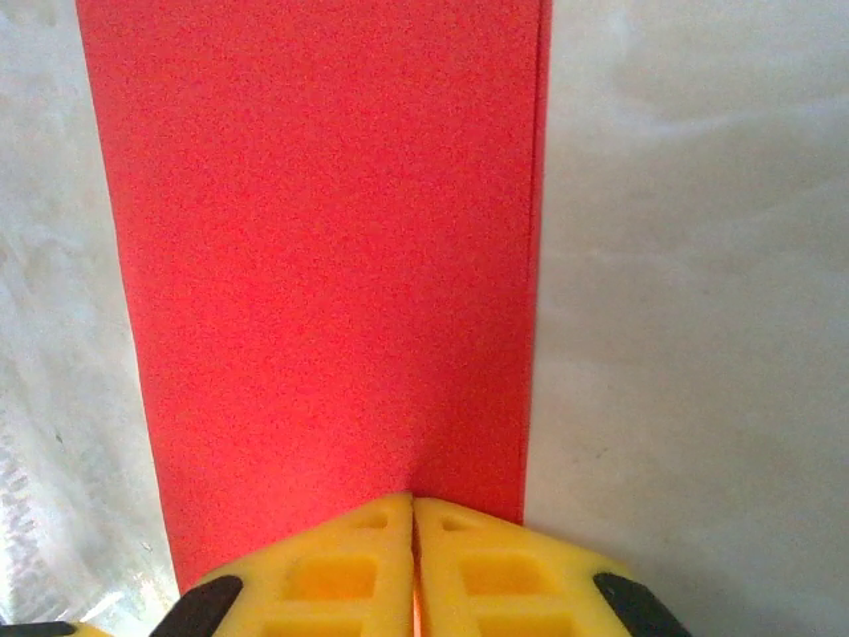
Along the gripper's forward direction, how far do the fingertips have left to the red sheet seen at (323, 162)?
1.5 centimetres or so.
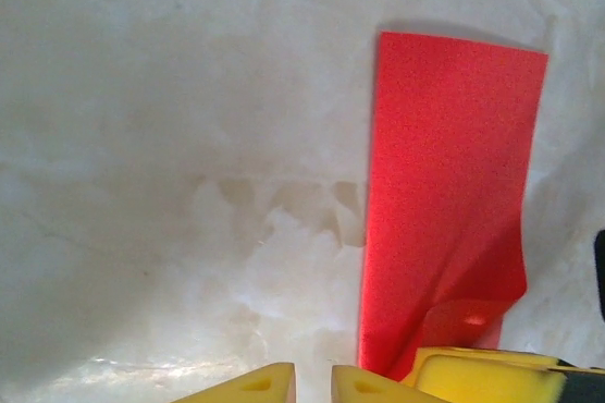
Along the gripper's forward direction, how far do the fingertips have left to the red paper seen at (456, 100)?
8.6 centimetres or so.
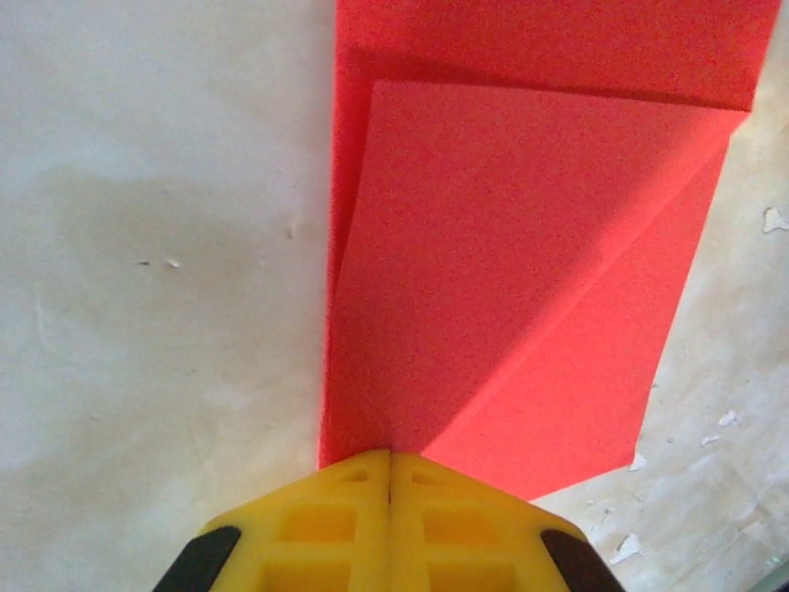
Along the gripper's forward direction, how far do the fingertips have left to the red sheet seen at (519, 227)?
1.7 centimetres or so.
